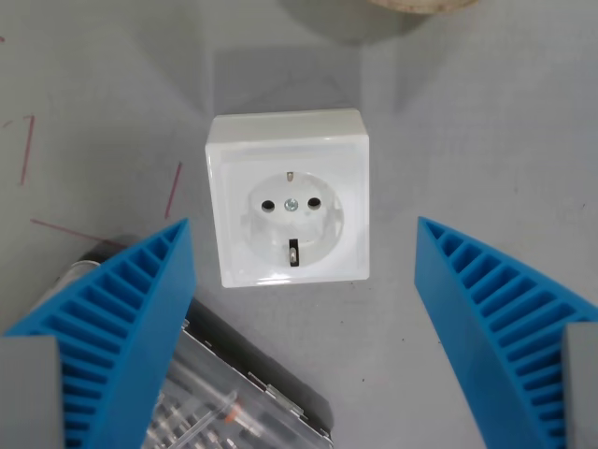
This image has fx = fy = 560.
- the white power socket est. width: 0.059 m
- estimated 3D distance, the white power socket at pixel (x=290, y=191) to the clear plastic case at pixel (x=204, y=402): 0.128 m
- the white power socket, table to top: 0.048 m
